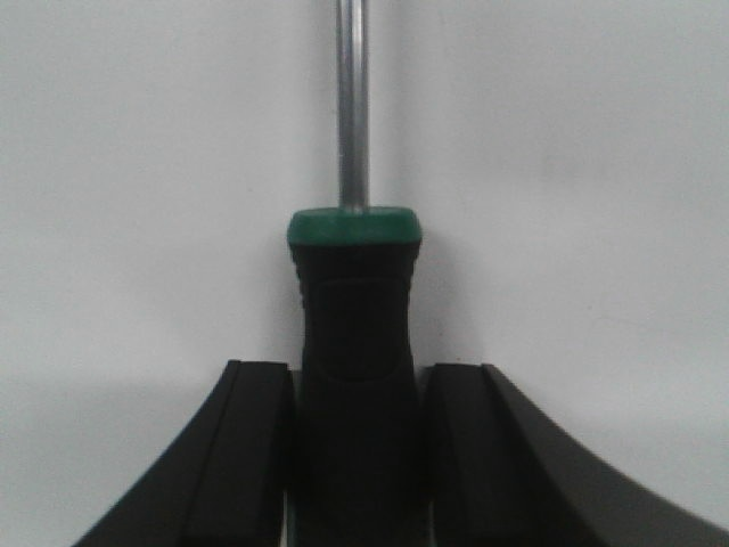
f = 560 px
(1) What distance is the surface at (125,207) from the camera at, in centimeters?
Solution: approximately 12.9 cm
(2) What distance is the surface at (478,342) from the camera at, in centimeters?
Solution: approximately 12.7 cm
(3) What distance is the surface at (25,294) from the camera at, in centimeters?
Solution: approximately 13.6 cm
(4) What distance is the surface at (235,482) from the camera at, in centimeters?
Solution: approximately 7.5 cm
(5) What distance is the surface at (548,482) from the camera at, in centimeters?
Solution: approximately 7.1 cm
(6) What distance is the surface at (267,117) from the camera at, in centimeters?
Solution: approximately 12.2 cm
(7) Compute the depth of the surface at (156,465) in camera coordinates. (Unit: centimeters)
Solution: approximately 7.9 cm
